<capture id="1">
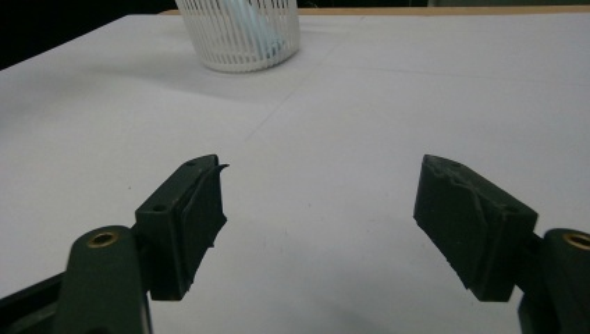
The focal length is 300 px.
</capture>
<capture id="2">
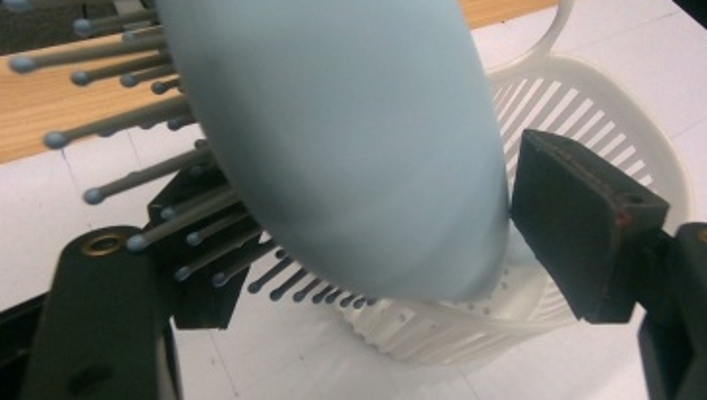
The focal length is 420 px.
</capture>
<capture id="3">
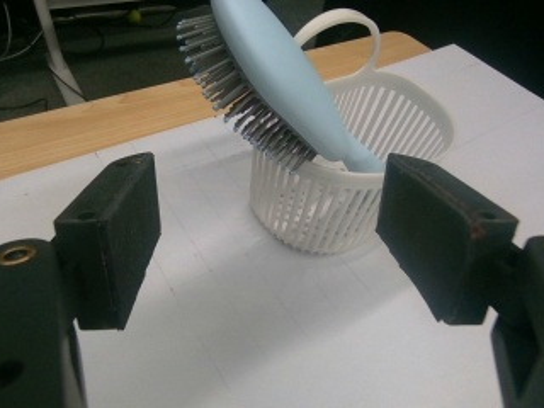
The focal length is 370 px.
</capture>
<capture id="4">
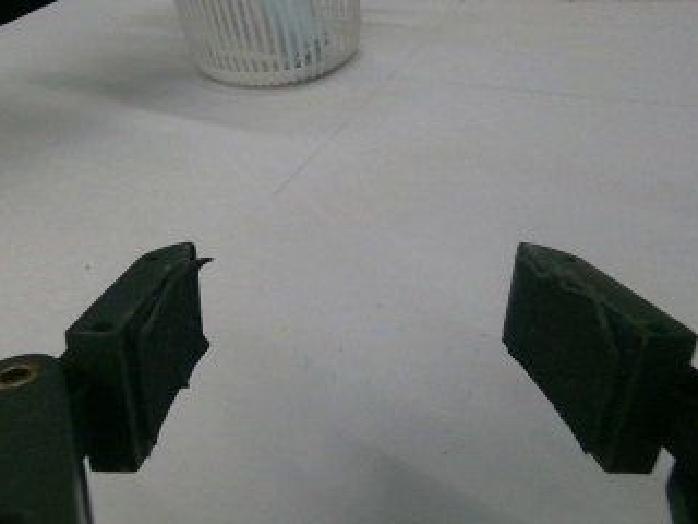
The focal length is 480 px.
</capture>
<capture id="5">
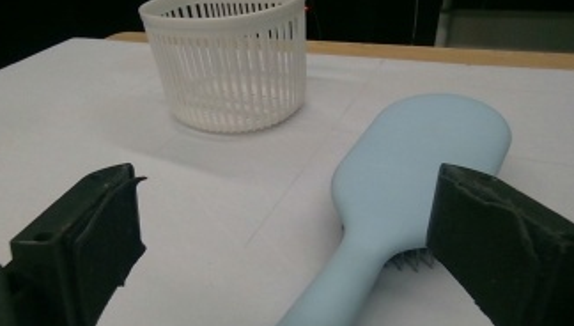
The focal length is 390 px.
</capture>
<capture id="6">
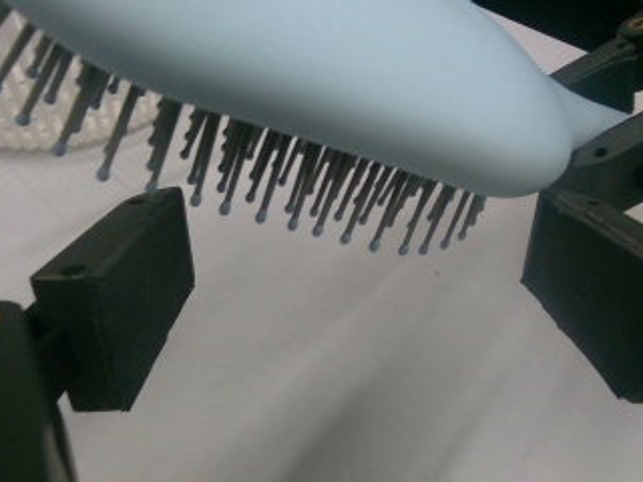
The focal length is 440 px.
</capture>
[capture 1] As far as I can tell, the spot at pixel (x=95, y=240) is 2.7 in from the camera.
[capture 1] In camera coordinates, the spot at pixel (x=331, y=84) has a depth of 11.1 in.
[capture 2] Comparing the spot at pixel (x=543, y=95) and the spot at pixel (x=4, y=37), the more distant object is the spot at pixel (x=4, y=37).
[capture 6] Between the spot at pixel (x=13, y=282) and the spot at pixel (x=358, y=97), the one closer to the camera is the spot at pixel (x=358, y=97).
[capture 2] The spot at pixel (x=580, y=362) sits 8.2 in from the camera.
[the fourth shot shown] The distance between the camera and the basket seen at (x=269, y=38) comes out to 11.3 in.
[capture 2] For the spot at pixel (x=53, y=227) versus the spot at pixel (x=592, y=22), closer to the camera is the spot at pixel (x=53, y=227).
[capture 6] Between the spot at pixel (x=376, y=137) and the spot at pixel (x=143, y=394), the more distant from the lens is the spot at pixel (x=143, y=394).
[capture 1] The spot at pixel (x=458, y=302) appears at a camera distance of 5.1 in.
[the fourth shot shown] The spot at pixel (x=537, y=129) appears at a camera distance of 9.7 in.
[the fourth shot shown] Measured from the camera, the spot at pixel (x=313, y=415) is 5.7 in away.
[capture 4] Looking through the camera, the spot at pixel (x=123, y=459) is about 2.7 in away.
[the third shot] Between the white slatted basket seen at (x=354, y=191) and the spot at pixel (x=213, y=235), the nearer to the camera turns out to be the white slatted basket seen at (x=354, y=191).
